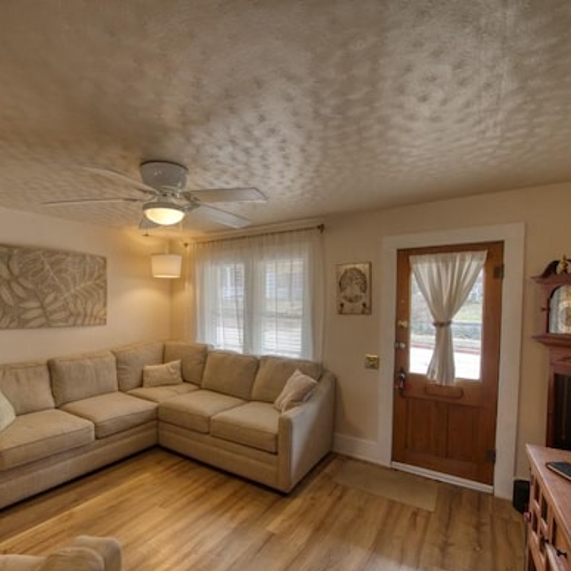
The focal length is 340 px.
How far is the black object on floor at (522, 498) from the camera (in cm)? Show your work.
Opposite edges: (522, 479), (519, 514)
True span ~ 25.0 cm
Span in the image = sqrt((522 - 519)**2 + (514 - 479)**2) = 35 px
Depth = focal length * true span / span in the image = 340 * 25.0 / 35 = 242.9 cm
